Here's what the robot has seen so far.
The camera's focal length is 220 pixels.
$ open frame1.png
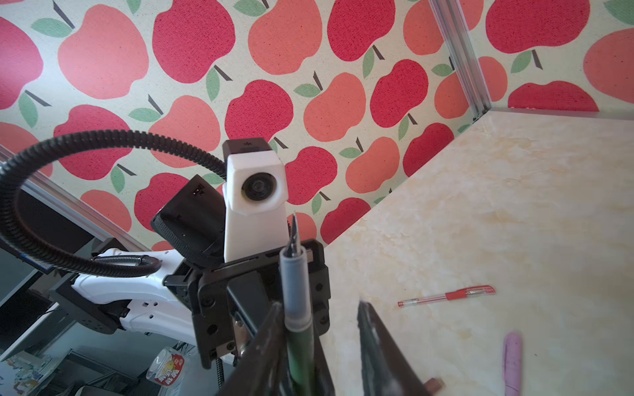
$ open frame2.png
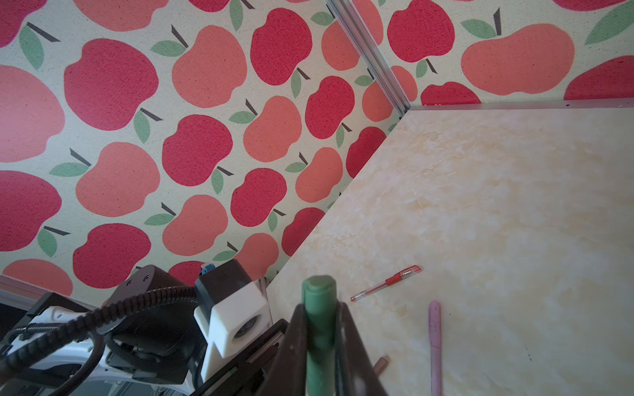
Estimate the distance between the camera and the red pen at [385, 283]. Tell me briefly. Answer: Somewhere near 42.2 cm.
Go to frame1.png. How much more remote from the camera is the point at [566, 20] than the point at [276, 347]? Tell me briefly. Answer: 32.3 cm behind.
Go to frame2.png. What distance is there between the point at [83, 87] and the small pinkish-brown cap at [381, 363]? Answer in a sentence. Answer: They're about 76.2 cm apart.
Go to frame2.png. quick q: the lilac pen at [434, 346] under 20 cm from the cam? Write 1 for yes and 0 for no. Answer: 0
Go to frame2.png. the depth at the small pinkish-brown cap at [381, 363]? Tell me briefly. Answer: About 34.7 cm from the camera.
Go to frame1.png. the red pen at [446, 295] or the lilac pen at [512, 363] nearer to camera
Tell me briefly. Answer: Looks like the lilac pen.
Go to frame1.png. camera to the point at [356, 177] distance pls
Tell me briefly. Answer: 68.8 cm from the camera.
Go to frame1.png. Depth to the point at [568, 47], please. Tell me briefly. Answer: 42.3 cm.
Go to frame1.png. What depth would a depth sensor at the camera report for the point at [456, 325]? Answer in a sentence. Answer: The camera is 33.7 cm from the point at [456, 325].
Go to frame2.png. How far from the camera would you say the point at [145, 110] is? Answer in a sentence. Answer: The depth is 51.9 cm.
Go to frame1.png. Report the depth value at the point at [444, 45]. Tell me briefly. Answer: Approximately 61.4 cm.
